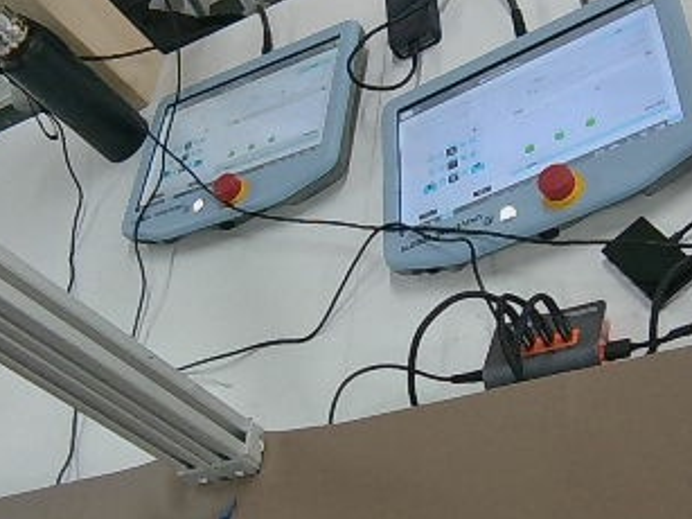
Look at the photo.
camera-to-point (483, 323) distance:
83.8 centimetres
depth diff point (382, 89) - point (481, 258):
20.0 centimetres
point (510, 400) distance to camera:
65.2 centimetres
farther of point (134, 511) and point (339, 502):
point (134, 511)
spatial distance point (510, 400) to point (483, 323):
19.0 centimetres
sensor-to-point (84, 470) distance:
103.5 centimetres
